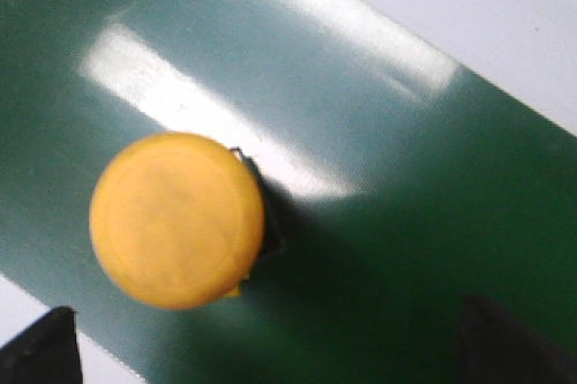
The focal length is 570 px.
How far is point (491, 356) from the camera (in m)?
0.100
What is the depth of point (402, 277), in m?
0.187
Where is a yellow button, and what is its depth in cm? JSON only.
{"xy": [177, 203], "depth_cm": 11.3}
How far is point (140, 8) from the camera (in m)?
0.200
